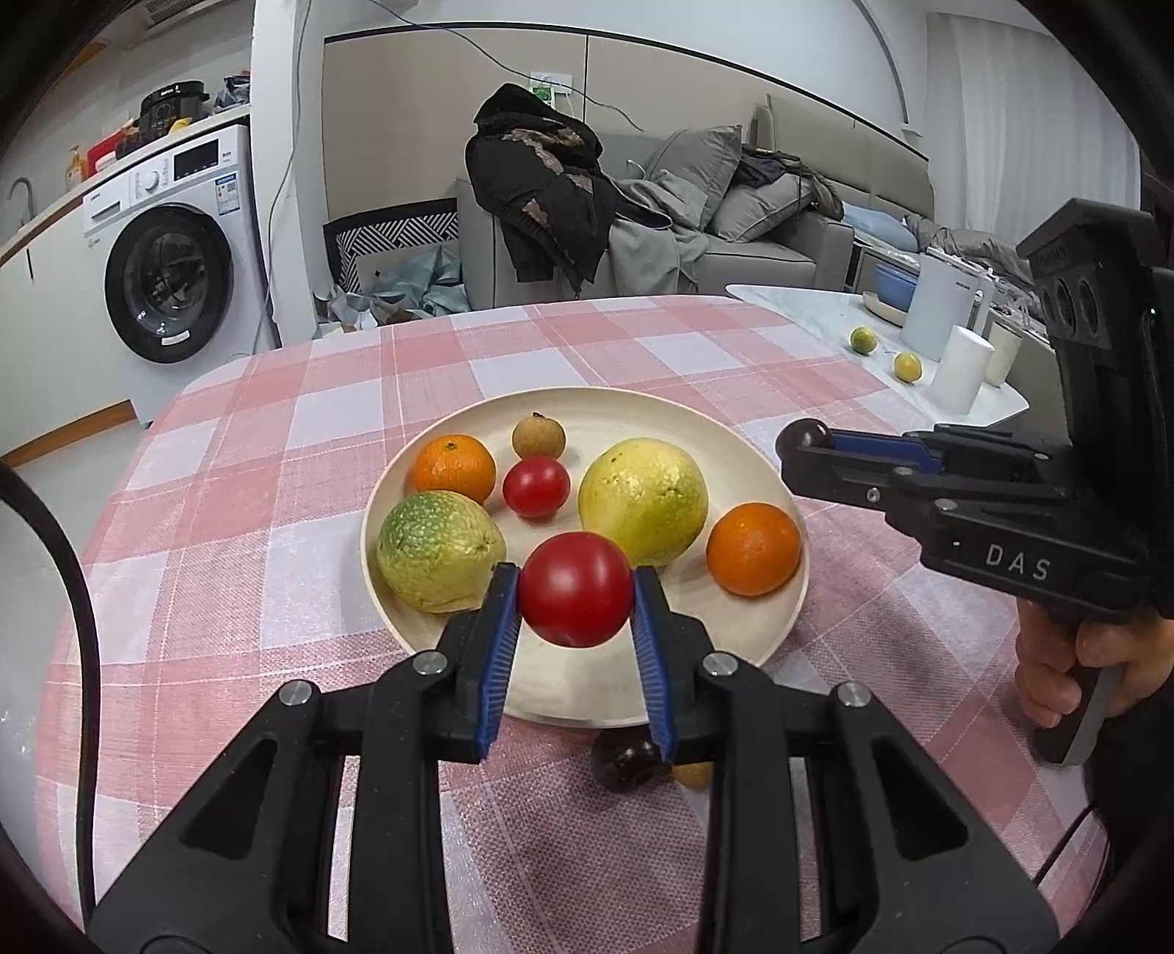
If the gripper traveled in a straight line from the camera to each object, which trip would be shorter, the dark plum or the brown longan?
The dark plum.

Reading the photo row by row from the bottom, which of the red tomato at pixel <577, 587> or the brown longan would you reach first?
The red tomato.

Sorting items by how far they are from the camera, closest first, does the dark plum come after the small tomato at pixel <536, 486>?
No.

